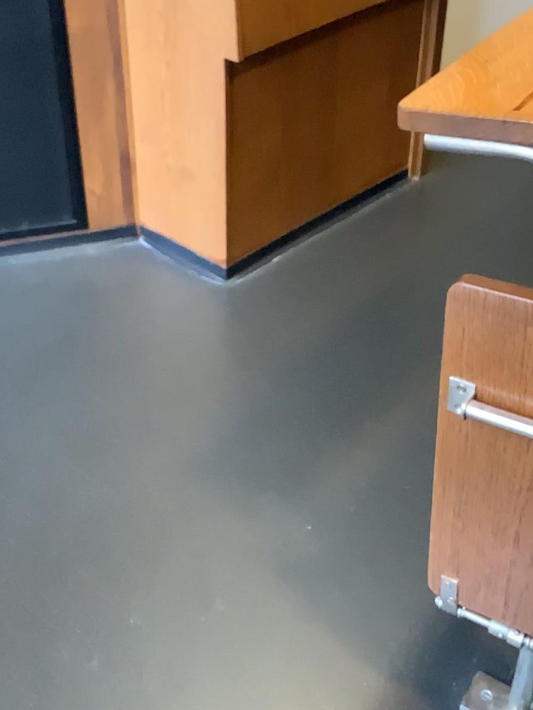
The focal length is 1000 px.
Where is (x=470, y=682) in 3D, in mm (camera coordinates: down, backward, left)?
(405, -1293, -252)

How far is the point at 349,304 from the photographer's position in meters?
1.99

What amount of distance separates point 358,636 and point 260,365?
23.8 inches

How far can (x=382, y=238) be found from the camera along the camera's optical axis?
221 cm

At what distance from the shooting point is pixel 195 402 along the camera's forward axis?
5.72ft

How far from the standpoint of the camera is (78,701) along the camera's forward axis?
1.27 meters

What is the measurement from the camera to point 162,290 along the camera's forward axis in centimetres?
202

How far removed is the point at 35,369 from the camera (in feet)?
5.94

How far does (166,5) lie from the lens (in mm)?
1792

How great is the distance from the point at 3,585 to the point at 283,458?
48cm

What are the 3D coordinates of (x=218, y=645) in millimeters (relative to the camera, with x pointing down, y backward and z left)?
(377, -1341, 63)

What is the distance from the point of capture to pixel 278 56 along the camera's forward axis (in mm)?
1898

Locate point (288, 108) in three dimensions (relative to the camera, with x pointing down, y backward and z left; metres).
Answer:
(-0.50, -1.99, -0.05)

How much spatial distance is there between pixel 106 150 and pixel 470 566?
4.22ft

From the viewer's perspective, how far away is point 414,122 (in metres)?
0.91
